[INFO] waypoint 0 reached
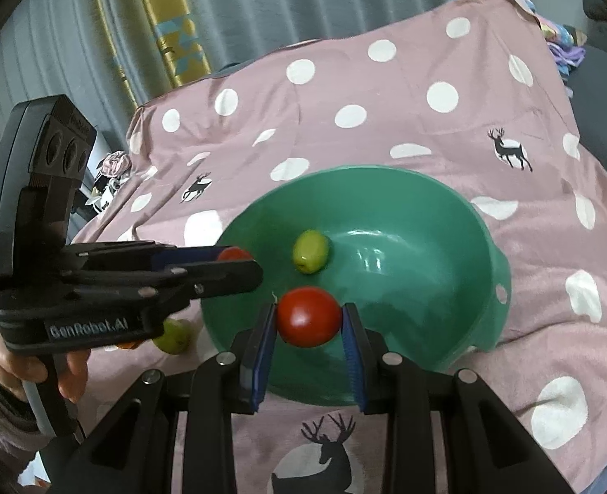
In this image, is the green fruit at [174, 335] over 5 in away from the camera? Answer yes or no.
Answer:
yes
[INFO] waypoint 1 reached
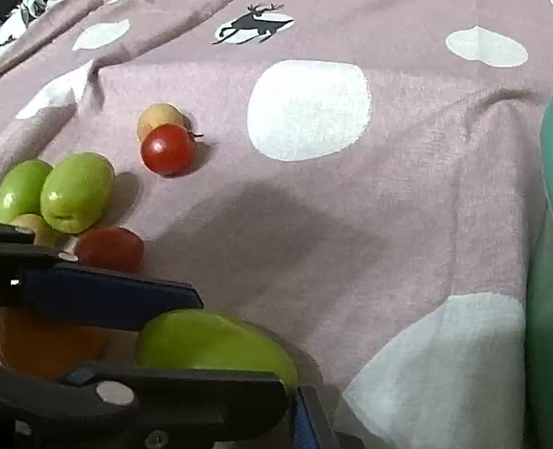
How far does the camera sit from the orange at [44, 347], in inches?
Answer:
5.4 in
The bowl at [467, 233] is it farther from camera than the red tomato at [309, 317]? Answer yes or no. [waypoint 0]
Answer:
yes
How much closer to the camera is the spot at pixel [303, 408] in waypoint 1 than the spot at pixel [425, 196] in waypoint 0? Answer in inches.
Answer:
3.8 in
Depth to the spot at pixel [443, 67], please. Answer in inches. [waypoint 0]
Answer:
14.4 in
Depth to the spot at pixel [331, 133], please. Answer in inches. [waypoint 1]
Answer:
9.2 in
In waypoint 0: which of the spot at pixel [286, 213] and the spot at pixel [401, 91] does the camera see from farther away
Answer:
the spot at pixel [401, 91]
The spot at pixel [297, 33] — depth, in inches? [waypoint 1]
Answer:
13.5 in
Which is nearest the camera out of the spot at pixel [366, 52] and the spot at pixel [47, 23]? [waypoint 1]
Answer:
the spot at pixel [366, 52]
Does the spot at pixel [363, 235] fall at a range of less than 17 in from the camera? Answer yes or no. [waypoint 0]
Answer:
yes
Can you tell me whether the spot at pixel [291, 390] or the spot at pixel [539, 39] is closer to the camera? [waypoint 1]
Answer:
the spot at pixel [291, 390]
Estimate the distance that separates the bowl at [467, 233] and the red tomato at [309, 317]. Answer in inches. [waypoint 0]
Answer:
5.3 in
